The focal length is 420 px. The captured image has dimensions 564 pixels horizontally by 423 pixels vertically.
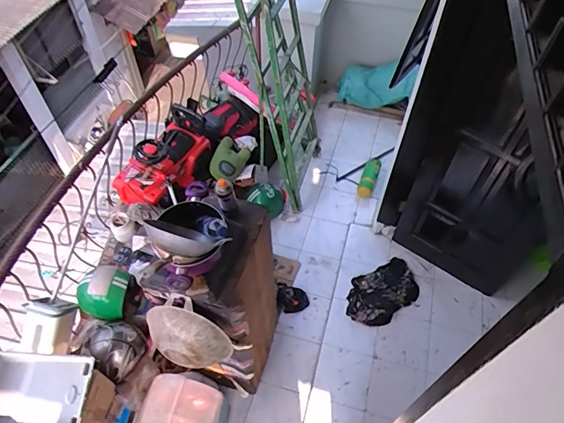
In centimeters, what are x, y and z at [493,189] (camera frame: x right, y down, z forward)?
(107.2, -11.0, 210.8)

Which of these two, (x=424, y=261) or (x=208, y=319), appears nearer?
(x=208, y=319)

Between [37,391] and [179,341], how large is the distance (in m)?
0.616

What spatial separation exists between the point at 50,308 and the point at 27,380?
399mm

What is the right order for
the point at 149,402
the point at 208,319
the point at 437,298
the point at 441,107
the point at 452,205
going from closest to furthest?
1. the point at 208,319
2. the point at 149,402
3. the point at 441,107
4. the point at 452,205
5. the point at 437,298

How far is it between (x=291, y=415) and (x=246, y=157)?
1.611 m

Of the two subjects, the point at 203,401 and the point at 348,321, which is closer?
the point at 203,401

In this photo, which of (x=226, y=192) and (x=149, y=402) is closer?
(x=226, y=192)

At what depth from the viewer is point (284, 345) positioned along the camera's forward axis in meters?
2.438

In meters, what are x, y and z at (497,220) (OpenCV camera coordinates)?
(1.159, 0.051, 2.239)

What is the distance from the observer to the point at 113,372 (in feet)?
5.976

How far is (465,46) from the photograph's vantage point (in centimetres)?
173.7

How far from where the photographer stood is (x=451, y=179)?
2.215 m

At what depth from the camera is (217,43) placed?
2.660 m

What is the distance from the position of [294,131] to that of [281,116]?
0.956 ft

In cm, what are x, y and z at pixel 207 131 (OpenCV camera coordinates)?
(-45.8, -49.2, 255.5)

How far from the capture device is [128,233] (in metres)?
2.214

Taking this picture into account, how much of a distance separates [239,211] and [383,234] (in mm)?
1616

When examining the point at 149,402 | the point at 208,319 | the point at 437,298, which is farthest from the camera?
the point at 437,298

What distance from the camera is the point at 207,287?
4.329 feet

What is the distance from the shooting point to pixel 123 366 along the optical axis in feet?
6.041

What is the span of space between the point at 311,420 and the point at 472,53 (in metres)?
1.956

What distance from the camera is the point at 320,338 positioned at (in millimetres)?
2478
